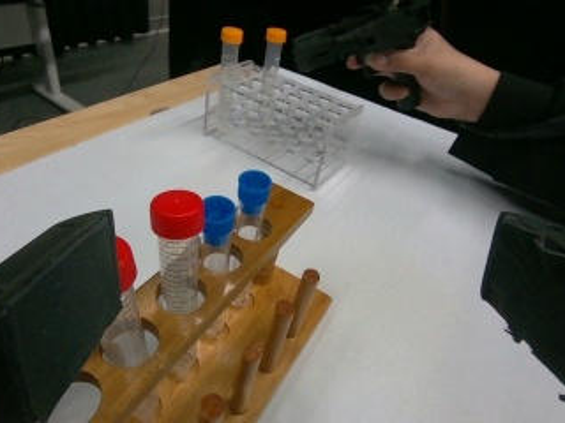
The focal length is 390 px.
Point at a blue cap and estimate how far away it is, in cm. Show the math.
Pixel: (219, 207)
Edges: (219, 196), (219, 245)
Apparent size = 245 - 196 = 49 px
Physical size ≈ 2.2 cm
Distance from the camera = focal length * physical size / apparent size = 390 * 2.2 / 49 = 17.5 cm
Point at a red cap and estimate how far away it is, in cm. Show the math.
Pixel: (177, 207)
Edges: (150, 215), (203, 215)
Apparent size = 203 - 150 = 53 px
Physical size ≈ 2.0 cm
Distance from the camera = focal length * physical size / apparent size = 390 * 2.0 / 53 = 14.7 cm
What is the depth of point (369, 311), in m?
0.29
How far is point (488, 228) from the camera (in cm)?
39.5
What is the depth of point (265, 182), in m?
0.19
